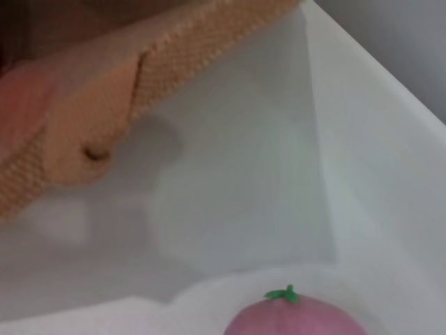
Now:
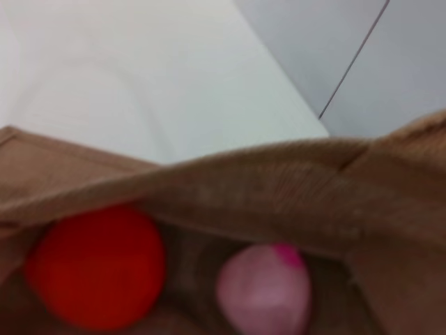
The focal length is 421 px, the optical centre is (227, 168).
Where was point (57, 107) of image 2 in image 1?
out of view
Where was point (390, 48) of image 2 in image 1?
out of view
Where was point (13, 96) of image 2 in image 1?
out of view
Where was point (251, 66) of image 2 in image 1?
out of view
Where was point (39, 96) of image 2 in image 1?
out of view
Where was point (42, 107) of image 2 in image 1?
out of view
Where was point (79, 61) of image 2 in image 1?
out of view
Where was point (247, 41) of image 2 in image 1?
out of view
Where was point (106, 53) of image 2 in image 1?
out of view
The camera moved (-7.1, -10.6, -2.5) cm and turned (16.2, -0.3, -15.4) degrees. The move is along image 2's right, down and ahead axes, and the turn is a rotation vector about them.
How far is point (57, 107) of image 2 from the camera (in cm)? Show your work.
Same point in image 1: out of view, so can't triangulate
Depth by eye ≈ 42.7 cm
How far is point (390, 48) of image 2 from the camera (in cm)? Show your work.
Same point in image 1: out of view, so can't triangulate
Depth by eye ≈ 39.6 cm
